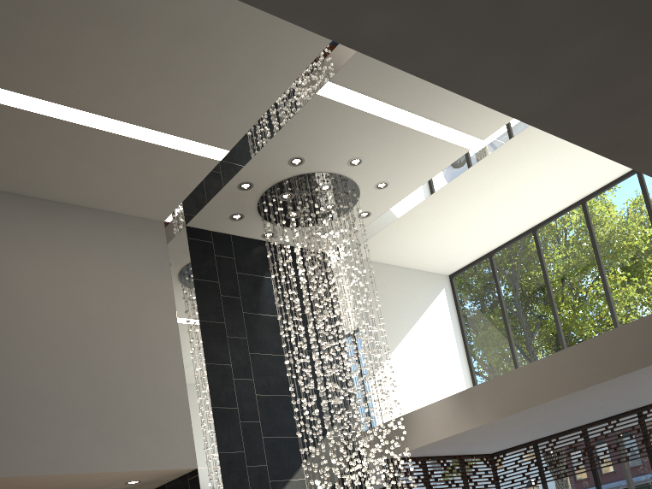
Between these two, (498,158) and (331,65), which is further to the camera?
(498,158)

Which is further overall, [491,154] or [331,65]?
[491,154]

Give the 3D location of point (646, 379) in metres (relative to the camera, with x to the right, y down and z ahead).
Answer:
(3.48, 1.43, 7.84)

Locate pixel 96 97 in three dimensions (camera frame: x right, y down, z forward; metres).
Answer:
(-2.11, -1.29, 7.37)

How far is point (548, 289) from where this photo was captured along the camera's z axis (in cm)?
1109

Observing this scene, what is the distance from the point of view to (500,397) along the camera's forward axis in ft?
28.2

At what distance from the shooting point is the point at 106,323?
330 inches

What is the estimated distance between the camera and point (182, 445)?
821 cm

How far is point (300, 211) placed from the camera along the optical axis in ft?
30.6

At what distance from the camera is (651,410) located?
31.0 ft

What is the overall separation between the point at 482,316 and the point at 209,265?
187 inches

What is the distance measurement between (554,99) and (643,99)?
38 cm

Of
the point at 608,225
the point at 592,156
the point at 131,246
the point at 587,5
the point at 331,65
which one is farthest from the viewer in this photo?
the point at 608,225

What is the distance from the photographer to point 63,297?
27.0 feet

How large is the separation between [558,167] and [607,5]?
7851mm

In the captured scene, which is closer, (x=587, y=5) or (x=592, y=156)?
(x=587, y=5)

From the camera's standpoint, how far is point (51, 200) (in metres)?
8.71

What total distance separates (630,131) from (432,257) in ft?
28.9

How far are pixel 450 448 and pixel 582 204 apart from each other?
3973mm

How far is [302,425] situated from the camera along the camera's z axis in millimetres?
8695

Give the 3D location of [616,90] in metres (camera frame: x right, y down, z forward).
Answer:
(1.06, -0.54, 2.87)

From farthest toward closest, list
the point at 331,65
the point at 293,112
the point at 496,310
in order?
1. the point at 496,310
2. the point at 293,112
3. the point at 331,65

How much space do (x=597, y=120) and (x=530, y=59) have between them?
56 cm
